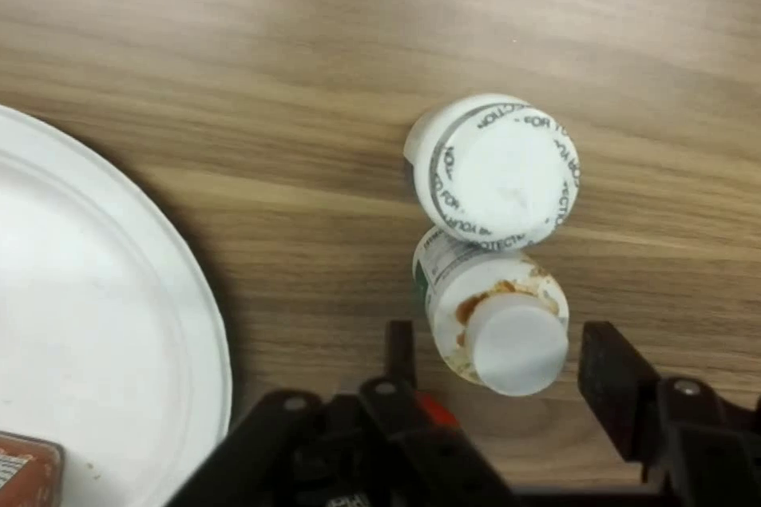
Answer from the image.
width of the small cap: 28 mm.
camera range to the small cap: 157 mm.
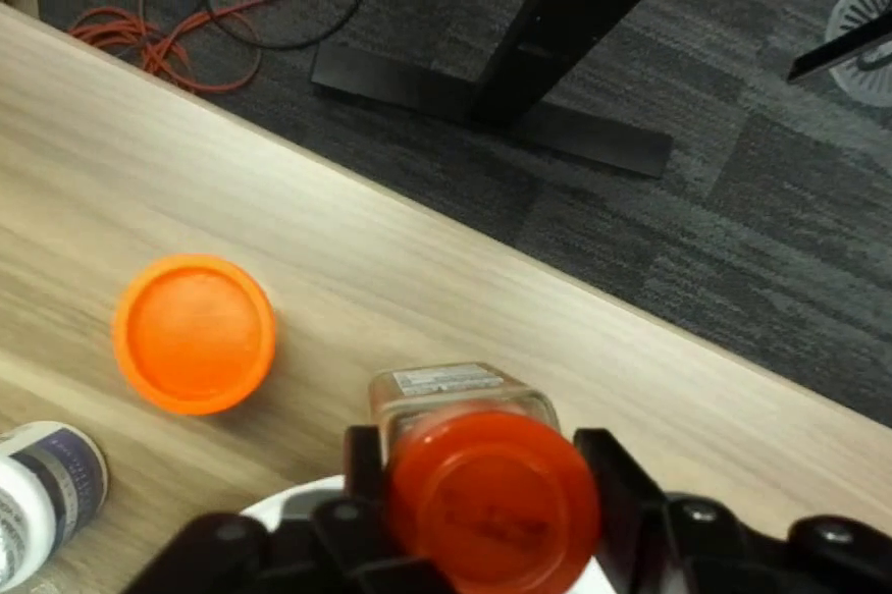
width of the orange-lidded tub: 52 mm.
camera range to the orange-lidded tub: 240 mm.
